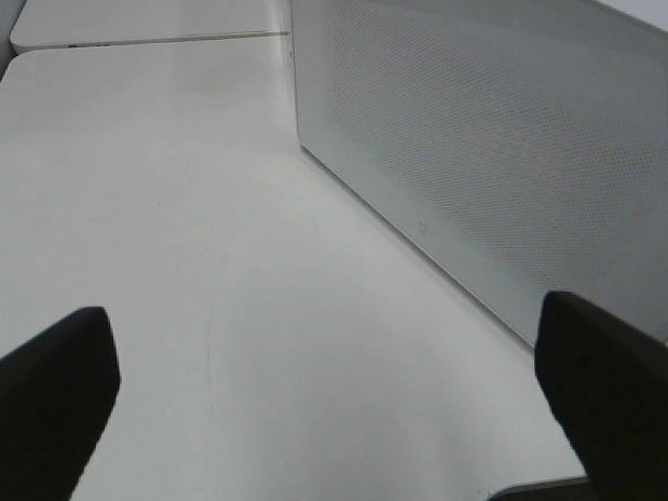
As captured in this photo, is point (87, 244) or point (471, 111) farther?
point (87, 244)

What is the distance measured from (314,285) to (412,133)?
0.484ft

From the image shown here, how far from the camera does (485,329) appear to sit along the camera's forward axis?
16.39 inches

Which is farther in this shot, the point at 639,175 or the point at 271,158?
the point at 271,158

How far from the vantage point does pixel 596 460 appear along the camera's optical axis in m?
0.103

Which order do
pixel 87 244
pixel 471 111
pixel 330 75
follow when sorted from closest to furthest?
1. pixel 471 111
2. pixel 330 75
3. pixel 87 244

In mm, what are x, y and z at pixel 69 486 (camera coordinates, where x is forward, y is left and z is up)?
(105, 51, -45)

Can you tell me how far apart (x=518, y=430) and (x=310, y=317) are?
0.167 metres

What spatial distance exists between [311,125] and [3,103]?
367 mm

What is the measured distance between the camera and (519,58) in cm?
27.9

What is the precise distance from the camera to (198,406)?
1.242 feet

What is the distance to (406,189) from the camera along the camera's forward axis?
0.424 metres

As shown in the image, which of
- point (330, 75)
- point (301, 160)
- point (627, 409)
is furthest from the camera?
point (301, 160)

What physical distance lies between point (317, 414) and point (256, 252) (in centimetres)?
15.3

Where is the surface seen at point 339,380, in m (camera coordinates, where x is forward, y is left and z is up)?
(0.390, -0.004, -0.094)

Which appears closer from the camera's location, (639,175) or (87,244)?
(639,175)

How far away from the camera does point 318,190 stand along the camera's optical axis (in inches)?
20.07

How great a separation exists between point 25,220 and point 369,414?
354mm

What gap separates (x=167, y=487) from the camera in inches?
13.62

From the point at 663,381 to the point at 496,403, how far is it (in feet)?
1.037

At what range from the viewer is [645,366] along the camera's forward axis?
0.087 meters

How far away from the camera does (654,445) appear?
0.085 m

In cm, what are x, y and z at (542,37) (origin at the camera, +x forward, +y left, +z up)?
(26.2, -10.2, 10.5)
